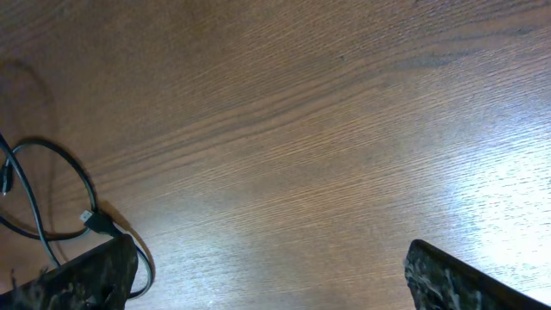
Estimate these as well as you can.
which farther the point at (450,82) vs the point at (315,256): the point at (315,256)
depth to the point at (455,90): 212 millimetres
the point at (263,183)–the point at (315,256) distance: 95 millimetres
